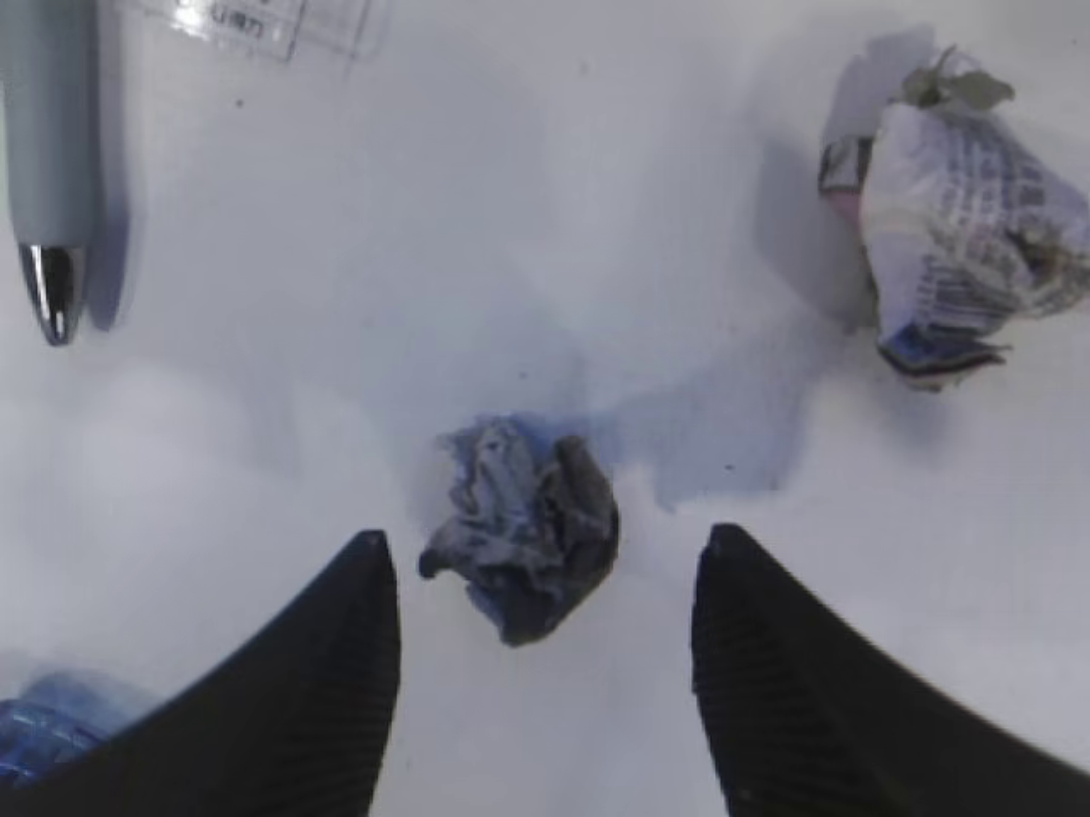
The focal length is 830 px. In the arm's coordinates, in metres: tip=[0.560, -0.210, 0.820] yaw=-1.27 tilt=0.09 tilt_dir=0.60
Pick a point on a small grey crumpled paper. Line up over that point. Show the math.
Small grey crumpled paper: pixel (522, 523)
Spot straight below the gripper: (539, 551)
Offset right in the picture: about -0.002 m
Offset up in the picture: about 0.005 m
Picture right, in the arm's axes = (cos(yaw), sin(yaw)) = (cos(-1.27), sin(-1.27)) = (0.296, -0.955)
Picture up, in the arm's axes = (-sin(yaw), cos(yaw)) = (0.955, 0.296)
Move = offset right * picture right + offset up * picture up = -0.002 * (0.296, -0.955) + 0.005 * (0.955, 0.296) = (0.004, 0.003) m
Goal = tip + move = (0.560, -0.210) + (0.004, 0.003) = (0.564, -0.207) m
Length of the move = sqrt(0.004^2 + 0.003^2) = 0.005 m
Lined up already (within 0.02 m)? 0.005 < 0.02, so yes
